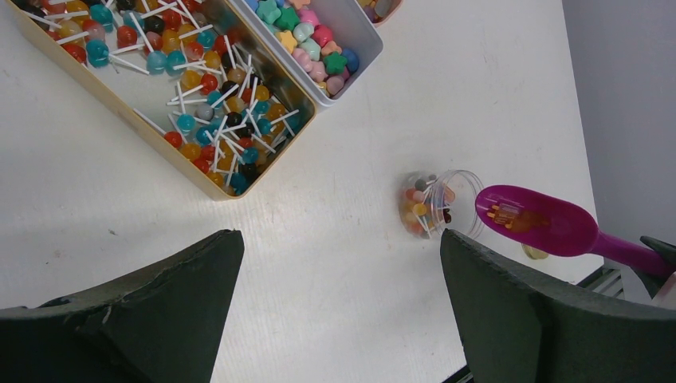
(1) Find the left/right offset of the magenta scoop at pixel (538, 219) relative to the tips of the gripper. A rough figure will do. Say it as you would aloud.
Solution: Twenty-one centimetres to the right.
(2) How much does the wrist need to advance for the fingertips to be even with the magenta scoop at pixel (538, 219)? A rough figure will do. Say it as you would aloud.
Solution: Fourteen centimetres.
